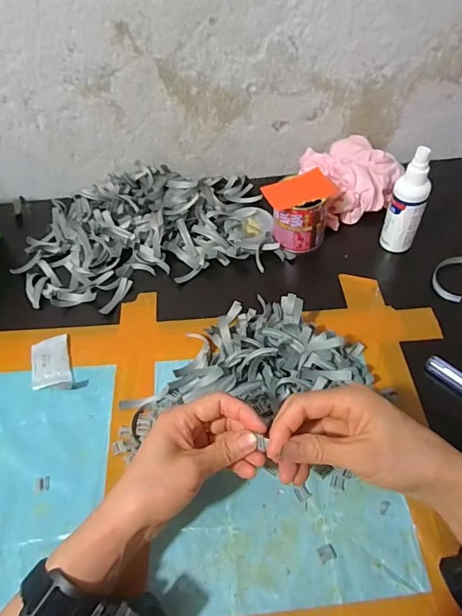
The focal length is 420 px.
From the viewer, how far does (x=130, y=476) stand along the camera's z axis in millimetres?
301

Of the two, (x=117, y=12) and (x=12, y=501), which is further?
(x=117, y=12)

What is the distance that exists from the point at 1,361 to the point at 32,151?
30.7cm

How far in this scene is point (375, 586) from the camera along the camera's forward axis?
0.317 m

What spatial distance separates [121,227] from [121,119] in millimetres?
141

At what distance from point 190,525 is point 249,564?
0.057 metres

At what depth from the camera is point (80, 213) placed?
24.14 inches

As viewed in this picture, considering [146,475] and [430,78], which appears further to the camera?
[430,78]

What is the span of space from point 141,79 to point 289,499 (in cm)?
51.1

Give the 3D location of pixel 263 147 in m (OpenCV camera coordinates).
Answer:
(0.047, -0.229, 0.622)

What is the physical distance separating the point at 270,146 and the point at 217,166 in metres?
0.082

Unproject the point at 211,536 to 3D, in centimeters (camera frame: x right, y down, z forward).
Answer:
(-1.7, 19.2, 34.6)

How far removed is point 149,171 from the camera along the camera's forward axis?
57.9cm

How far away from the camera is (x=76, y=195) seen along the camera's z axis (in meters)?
0.637

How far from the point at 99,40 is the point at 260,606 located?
59.7cm

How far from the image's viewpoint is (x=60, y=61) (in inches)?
20.61

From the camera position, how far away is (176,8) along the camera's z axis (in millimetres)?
488

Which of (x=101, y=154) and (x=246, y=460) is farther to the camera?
(x=101, y=154)

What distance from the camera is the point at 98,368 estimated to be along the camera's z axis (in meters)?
0.458

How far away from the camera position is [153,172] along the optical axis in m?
0.585

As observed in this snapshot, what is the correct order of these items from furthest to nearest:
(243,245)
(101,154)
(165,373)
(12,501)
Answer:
(101,154) → (243,245) → (165,373) → (12,501)

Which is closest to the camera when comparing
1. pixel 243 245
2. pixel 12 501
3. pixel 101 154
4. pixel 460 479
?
pixel 460 479

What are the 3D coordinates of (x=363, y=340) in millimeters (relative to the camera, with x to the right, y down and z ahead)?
(144, 36, 459)
